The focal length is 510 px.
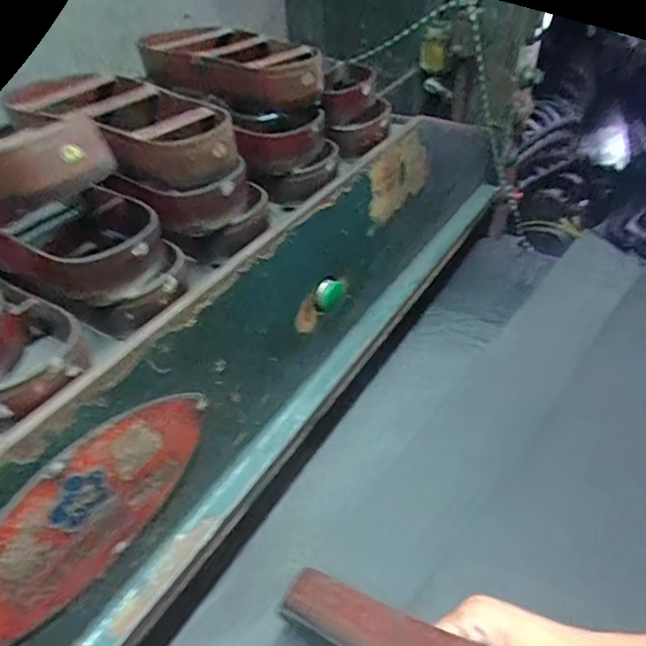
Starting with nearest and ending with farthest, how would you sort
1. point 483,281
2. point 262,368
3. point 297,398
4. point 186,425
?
point 186,425 → point 262,368 → point 297,398 → point 483,281

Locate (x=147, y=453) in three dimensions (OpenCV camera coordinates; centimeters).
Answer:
(-14.0, 10.4, 40.8)

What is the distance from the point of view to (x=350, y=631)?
37.7 cm

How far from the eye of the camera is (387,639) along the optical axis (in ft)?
1.17

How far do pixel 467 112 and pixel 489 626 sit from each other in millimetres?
747

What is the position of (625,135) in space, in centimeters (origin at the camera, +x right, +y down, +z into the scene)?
(101.6, -62.9, 172.4)

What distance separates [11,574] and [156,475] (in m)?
0.12

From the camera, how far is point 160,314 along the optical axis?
1.287 ft

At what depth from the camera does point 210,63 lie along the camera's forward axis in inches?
20.42

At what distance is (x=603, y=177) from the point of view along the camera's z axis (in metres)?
1.81

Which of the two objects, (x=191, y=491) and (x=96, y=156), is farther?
(x=191, y=491)

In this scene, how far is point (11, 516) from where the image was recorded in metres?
0.32

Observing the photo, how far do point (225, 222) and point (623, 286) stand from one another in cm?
79.5

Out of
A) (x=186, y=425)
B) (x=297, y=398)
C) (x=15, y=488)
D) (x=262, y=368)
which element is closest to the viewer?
(x=15, y=488)

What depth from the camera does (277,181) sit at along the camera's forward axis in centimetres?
51.9

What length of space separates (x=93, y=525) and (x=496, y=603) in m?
0.29

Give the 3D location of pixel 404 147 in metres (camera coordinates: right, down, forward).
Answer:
(0.096, -0.206, 0.601)

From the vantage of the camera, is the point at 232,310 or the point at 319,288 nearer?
the point at 232,310

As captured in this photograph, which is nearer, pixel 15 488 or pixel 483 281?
pixel 15 488

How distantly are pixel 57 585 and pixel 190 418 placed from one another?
0.15m

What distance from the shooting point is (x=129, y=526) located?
41.7cm

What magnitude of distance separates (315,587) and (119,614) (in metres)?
0.17

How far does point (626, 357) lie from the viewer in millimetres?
1068
